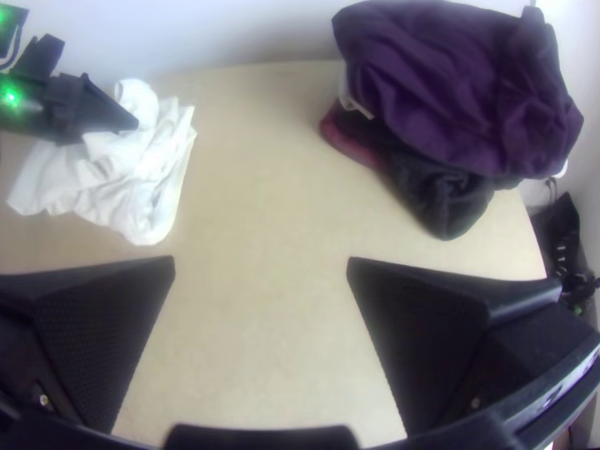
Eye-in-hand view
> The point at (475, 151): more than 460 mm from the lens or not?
No
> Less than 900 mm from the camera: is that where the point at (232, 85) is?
Yes
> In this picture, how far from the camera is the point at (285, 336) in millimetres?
236 mm
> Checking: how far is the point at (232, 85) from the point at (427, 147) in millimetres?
321 mm
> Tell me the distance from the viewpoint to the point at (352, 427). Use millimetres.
194 mm
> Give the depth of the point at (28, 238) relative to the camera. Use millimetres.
276 mm
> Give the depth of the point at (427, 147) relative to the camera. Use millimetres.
249 mm
